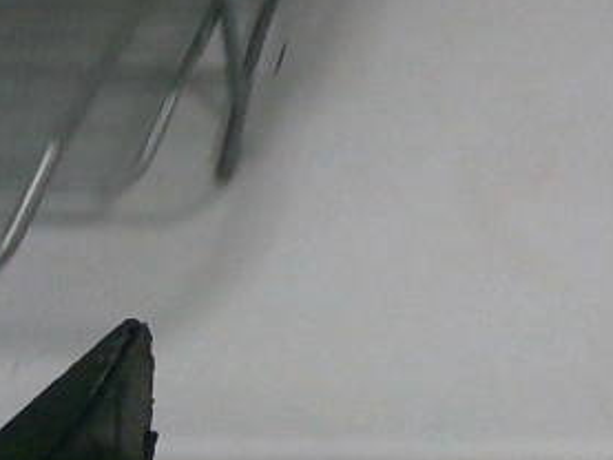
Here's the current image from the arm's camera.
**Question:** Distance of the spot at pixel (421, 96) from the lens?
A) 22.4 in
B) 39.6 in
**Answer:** A

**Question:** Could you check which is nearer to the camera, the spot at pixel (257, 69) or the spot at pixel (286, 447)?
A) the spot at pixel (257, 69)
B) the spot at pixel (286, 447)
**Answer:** B

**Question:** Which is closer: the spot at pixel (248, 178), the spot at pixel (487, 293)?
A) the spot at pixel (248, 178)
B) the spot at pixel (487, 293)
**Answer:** B

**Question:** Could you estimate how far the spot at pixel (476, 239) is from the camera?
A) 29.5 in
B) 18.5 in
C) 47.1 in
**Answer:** B

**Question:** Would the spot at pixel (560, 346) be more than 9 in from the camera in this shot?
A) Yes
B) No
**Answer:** A

